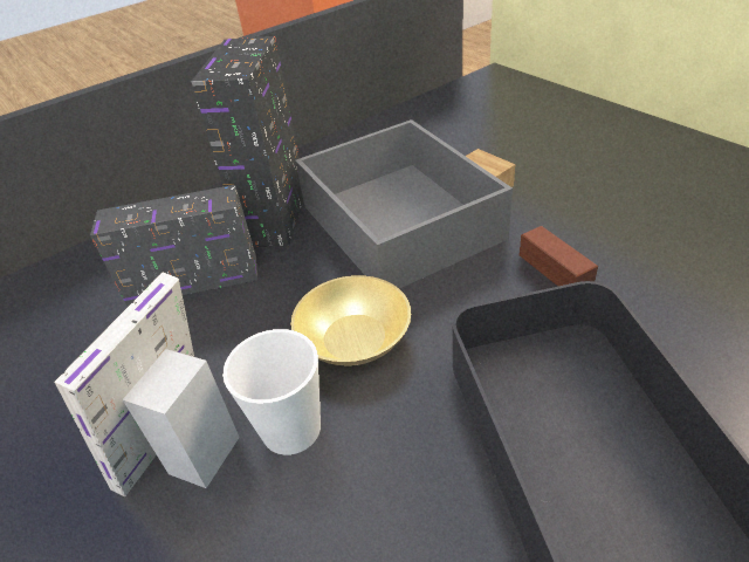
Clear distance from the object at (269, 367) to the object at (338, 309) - 2.8 centimetres
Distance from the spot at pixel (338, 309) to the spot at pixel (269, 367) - 13.5 centimetres
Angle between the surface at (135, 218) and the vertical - 90 degrees
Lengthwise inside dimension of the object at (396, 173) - 21.0 centimetres
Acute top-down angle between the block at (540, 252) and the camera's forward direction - 24 degrees
